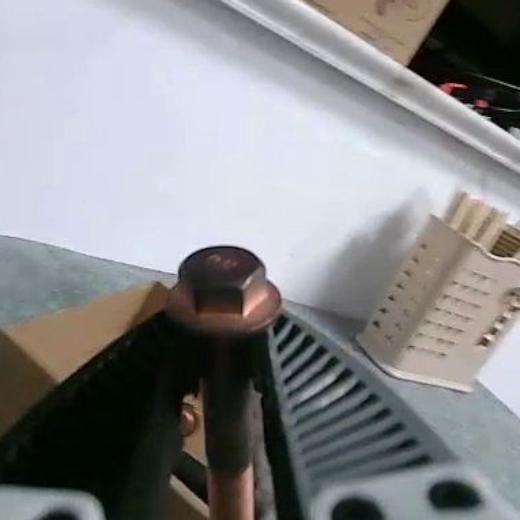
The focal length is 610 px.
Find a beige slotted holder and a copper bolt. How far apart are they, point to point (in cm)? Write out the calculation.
Beige slotted holder: pixel (459, 298), depth ≈ 61.0 cm
Copper bolt: pixel (222, 365), depth ≈ 11.4 cm
Difference in the image plane ≈ 22.5 cm
Depth difference = 61.0 - 11.4 = 49.6 cm
Straight-line distance = √(difference in the image plane² + depth difference²) = √(22.5² + 49.6²) = 54.5 cm
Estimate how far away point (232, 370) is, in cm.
11.5
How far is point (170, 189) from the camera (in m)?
0.549
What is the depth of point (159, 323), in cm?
11.9
